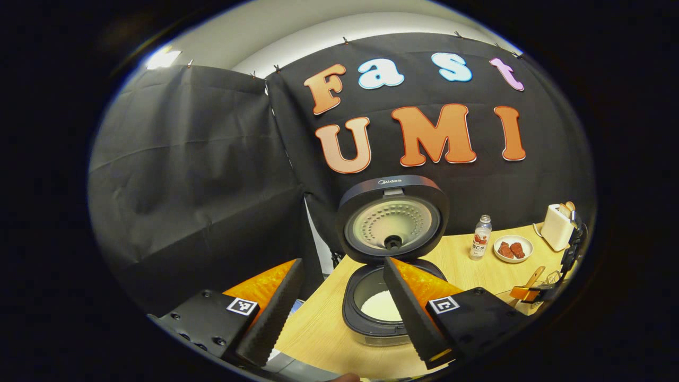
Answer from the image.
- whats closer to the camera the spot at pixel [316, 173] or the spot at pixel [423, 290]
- the spot at pixel [423, 290]
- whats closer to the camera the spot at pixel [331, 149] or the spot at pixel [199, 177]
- the spot at pixel [199, 177]
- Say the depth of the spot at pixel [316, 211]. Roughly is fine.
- 1.21 m
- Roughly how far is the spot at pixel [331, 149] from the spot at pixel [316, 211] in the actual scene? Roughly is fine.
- 0.52 m
